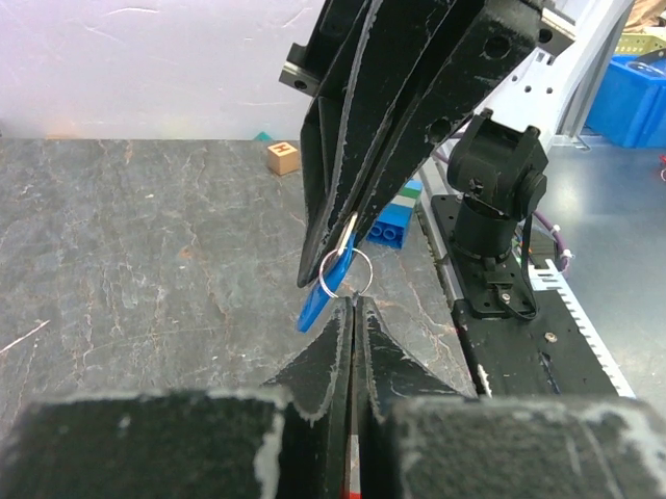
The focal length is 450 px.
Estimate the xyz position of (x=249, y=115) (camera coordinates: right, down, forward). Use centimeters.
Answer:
(-12.8, -20.6, 70.5)

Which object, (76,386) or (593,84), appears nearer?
(76,386)

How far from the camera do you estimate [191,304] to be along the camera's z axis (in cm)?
43.3

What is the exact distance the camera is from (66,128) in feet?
2.31

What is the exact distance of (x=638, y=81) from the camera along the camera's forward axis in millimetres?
638

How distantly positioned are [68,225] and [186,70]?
11.10 inches

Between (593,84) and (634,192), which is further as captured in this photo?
(593,84)

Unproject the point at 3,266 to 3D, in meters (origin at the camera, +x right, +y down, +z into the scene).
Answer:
(-0.326, 0.017, 0.464)

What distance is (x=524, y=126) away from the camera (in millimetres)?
384

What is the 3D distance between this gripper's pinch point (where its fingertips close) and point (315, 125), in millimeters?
93

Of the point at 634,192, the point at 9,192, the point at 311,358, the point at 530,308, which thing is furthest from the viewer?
the point at 634,192

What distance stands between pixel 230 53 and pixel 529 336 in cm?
53.8

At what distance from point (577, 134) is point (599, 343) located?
45.1cm

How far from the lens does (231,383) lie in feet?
1.21

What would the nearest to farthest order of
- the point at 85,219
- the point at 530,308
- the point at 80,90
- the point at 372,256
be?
1. the point at 530,308
2. the point at 372,256
3. the point at 85,219
4. the point at 80,90

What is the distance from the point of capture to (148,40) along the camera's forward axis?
2.061ft

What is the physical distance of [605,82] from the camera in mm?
692

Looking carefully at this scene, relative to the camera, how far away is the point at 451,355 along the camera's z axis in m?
0.39

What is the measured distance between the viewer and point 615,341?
0.41 m

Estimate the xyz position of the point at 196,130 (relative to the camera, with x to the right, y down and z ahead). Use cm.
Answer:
(-21.2, -18.6, 71.6)

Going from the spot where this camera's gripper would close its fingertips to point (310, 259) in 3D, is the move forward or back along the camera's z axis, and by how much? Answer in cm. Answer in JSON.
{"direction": "forward", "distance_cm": 3.0}

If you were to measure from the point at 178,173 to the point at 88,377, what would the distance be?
1.020ft

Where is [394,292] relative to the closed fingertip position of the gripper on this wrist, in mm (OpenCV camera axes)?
(55, 24, 302)

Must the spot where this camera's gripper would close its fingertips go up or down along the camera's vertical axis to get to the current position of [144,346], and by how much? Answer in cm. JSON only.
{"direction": "down", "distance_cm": 6.4}

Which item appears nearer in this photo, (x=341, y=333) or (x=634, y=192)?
(x=341, y=333)

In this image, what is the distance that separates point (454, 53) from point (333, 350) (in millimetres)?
98

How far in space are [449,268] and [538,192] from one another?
0.12m
